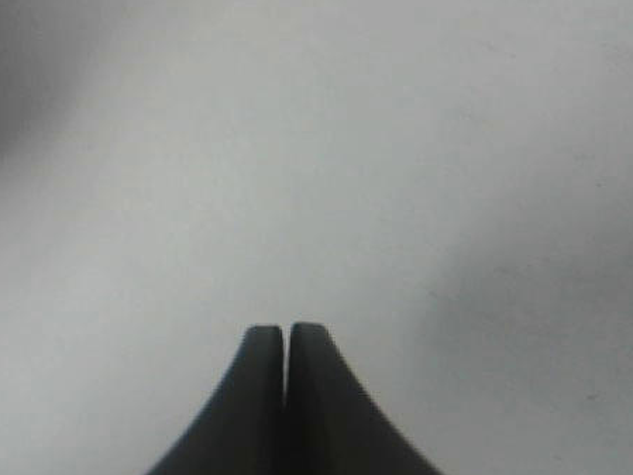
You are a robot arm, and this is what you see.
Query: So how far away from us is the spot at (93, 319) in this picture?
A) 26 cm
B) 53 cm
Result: A)
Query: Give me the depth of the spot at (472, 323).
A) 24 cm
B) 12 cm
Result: A)
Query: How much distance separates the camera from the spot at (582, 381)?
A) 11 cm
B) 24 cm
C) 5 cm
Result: B)
